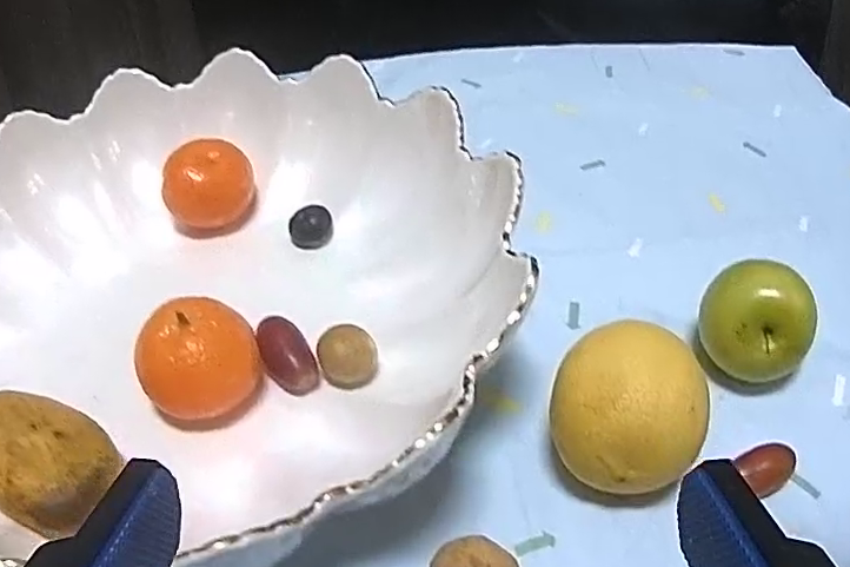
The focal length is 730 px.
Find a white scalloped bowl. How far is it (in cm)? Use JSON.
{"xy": [27, 271], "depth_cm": 30.9}
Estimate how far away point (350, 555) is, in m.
0.226
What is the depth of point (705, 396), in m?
0.221
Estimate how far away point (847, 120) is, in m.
0.391
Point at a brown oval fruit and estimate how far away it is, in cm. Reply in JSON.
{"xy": [290, 362], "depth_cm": 26.3}
